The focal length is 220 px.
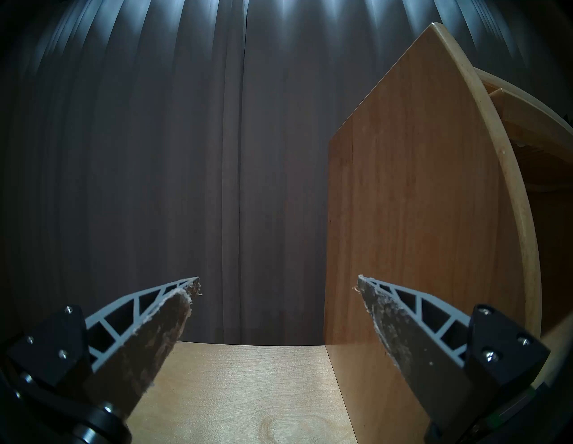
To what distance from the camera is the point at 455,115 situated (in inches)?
4.14

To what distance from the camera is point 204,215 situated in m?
0.919

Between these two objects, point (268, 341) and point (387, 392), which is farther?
point (268, 341)

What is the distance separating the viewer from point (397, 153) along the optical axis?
0.172 metres

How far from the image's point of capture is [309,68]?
0.941m

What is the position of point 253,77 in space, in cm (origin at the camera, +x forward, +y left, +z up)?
(92.4, 13.3, 64.6)

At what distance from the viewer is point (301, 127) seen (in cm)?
94.6

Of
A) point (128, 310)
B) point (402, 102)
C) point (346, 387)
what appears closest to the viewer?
point (128, 310)

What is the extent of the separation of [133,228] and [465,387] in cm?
112.2

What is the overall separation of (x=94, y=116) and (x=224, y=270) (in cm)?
99.1

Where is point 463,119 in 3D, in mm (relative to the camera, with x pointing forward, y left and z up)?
(99, -97, 54)

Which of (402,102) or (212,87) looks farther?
(212,87)

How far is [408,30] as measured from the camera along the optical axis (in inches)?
37.07

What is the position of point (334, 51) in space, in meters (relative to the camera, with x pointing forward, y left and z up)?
(0.942, -0.248, 0.811)

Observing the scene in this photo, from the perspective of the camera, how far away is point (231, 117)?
0.913m

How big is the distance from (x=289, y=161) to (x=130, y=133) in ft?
2.405

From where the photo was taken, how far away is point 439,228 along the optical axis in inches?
4.90

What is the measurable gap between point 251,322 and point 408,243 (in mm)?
929

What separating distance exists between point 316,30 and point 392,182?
3.863ft

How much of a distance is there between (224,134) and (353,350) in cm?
91.3

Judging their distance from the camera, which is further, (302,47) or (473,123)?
(302,47)

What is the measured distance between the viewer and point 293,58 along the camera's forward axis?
0.934m

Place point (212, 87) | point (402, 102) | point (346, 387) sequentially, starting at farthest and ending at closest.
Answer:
point (212, 87) > point (346, 387) > point (402, 102)
